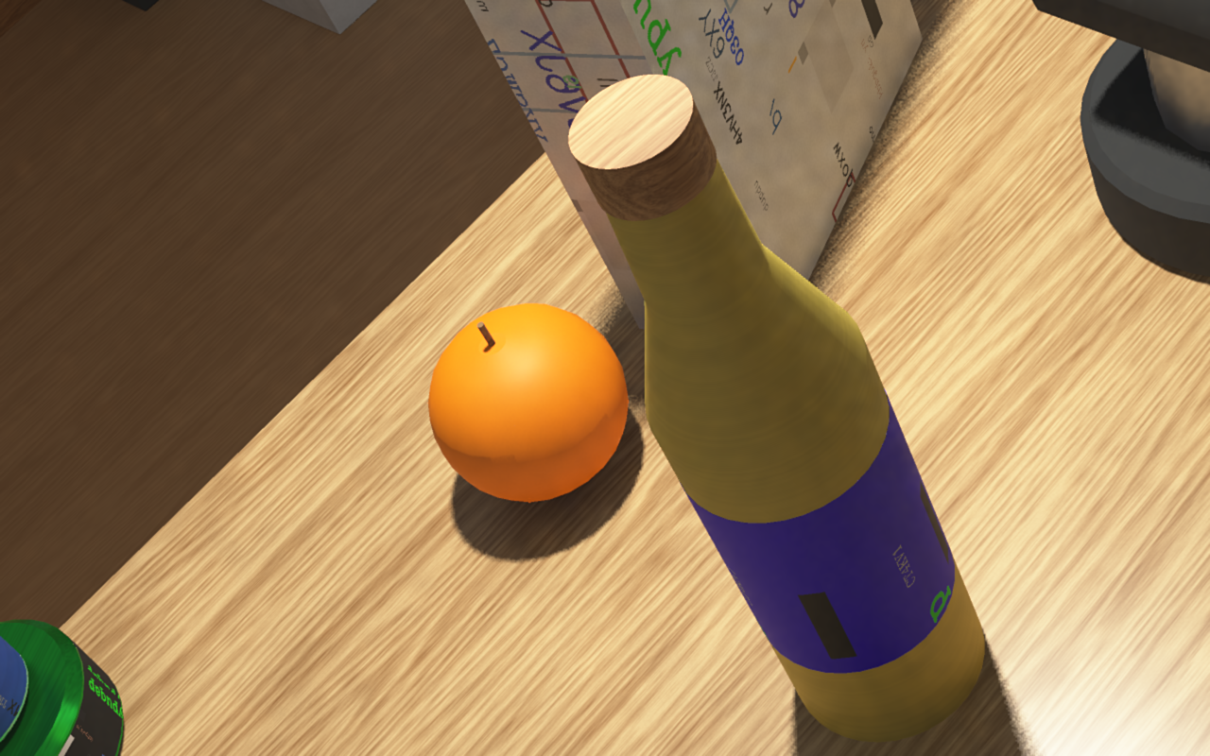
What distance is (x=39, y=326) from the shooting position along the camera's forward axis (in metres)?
2.505

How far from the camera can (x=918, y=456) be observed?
64.8 centimetres

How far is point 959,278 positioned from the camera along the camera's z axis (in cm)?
69.2

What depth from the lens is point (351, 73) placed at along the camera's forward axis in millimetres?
2615

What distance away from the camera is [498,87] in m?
2.476

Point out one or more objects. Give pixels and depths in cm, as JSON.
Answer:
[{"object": "bottle", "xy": [780, 431], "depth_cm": 48.2}]

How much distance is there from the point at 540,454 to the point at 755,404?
0.186 m

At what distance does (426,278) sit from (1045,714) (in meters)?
0.332

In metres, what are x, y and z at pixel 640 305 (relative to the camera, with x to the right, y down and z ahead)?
(0.013, -0.027, 0.719)

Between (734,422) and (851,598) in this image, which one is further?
(851,598)

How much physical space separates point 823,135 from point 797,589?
23.9 centimetres

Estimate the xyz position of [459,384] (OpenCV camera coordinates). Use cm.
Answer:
(-4.9, 0.2, 65.9)

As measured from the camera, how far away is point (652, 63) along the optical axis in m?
0.608

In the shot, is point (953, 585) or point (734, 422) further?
point (953, 585)

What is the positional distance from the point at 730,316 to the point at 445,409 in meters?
0.214

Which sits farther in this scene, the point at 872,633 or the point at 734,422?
the point at 872,633

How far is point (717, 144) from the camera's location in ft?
2.126

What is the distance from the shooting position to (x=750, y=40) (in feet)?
2.162
